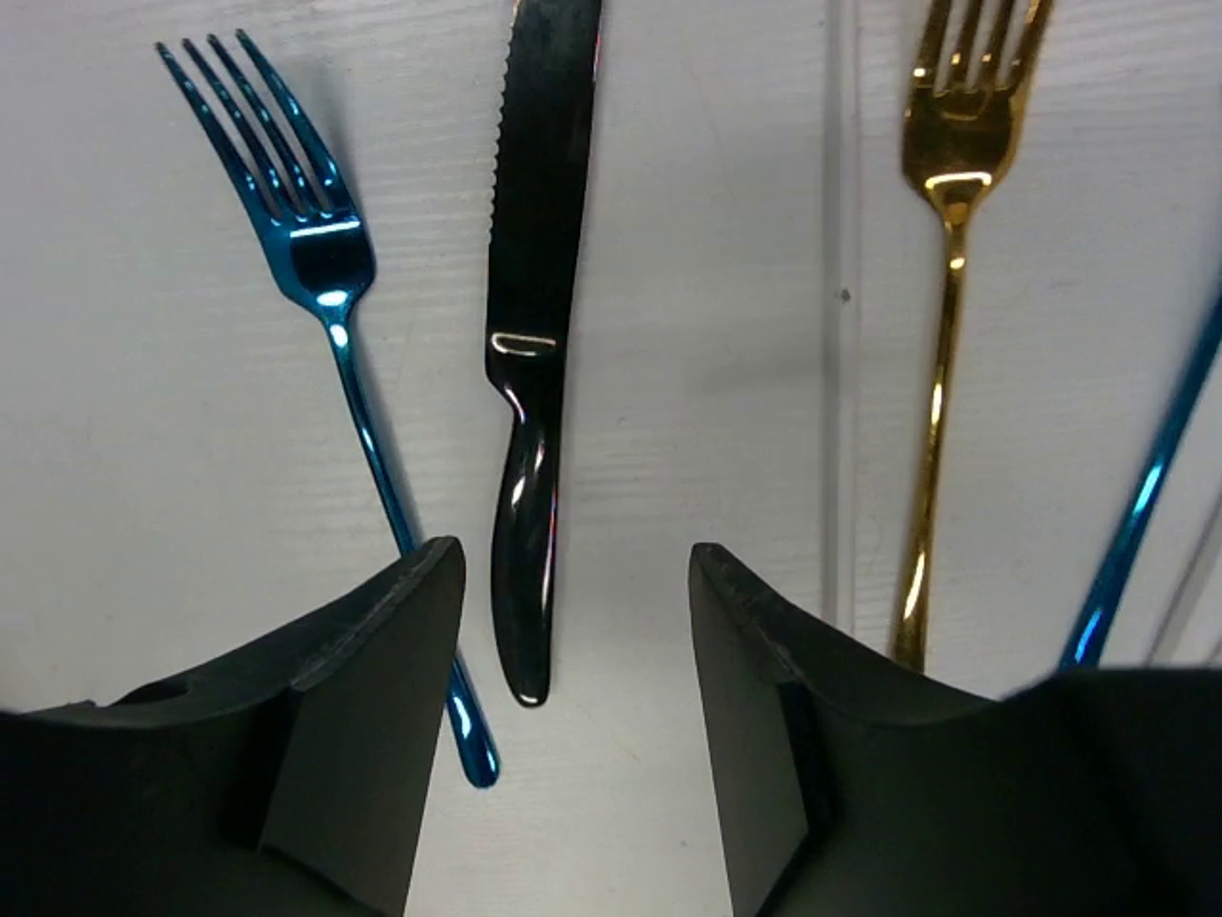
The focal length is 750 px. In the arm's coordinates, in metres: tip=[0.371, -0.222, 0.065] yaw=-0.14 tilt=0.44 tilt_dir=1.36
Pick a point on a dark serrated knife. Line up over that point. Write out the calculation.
Dark serrated knife: at (554, 46)
Spot straight below the gripper: (576, 466)
Error right in the picture ≈ -0.003 m
Error up in the picture ≈ 0.092 m
Picture right, in the arm's axes = (cos(yaw), sin(yaw)) = (cos(-0.14), sin(-0.14)) = (0.990, -0.140)
Picture up, in the arm's axes = (-sin(yaw), cos(yaw)) = (0.140, 0.990)
Move = error right × picture right + error up × picture up = -0.003 × (0.990, -0.140) + 0.092 × (0.140, 0.990) = (0.010, 0.091) m
Target = tip + move = (0.371, -0.222) + (0.010, 0.091) = (0.381, -0.131) m
Distance to move = √(0.010² + 0.091²) = 0.092 m
Lined up to begin with (within 0.02 m)? 0.092 ≥ 0.02, so no
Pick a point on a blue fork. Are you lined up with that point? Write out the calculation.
Blue fork: at (302, 211)
Spot straight below the gripper: (576, 466)
Error right in the picture ≈ -0.057 m
Error up in the picture ≈ 0.062 m
Picture right, in the arm's axes = (cos(yaw), sin(yaw)) = (cos(-0.14), sin(-0.14)) = (0.990, -0.140)
Picture up, in the arm's axes = (-sin(yaw), cos(yaw)) = (0.140, 0.990)
Move = error right × picture right + error up × picture up = -0.057 × (0.990, -0.140) + 0.062 × (0.140, 0.990) = (-0.048, 0.069) m
Target = tip + move = (0.371, -0.222) + (-0.048, 0.069) = (0.323, -0.153) m
Distance to move = √((-0.048)² + 0.069²) = 0.084 m
Lined up (within 0.02 m)? 0.084 ≥ 0.02, so no
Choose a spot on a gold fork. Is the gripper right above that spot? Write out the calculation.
Gold fork: at (961, 119)
Spot straight below the gripper: (576, 466)
Error right in the picture ≈ 0.078 m
Error up in the picture ≈ 0.080 m
Picture right, in the arm's axes = (cos(yaw), sin(yaw)) = (cos(-0.14), sin(-0.14)) = (0.990, -0.140)
Picture up, in the arm's axes = (-sin(yaw), cos(yaw)) = (0.140, 0.990)
Move = error right × picture right + error up × picture up = 0.078 × (0.990, -0.140) + 0.080 × (0.140, 0.990) = (0.088, 0.068) m
Target = tip + move = (0.371, -0.222) + (0.088, 0.068) = (0.459, -0.154) m
Distance to move = √(0.088² + 0.068²) = 0.111 m
Lined up (within 0.02 m)? 0.111 ≥ 0.02, so no
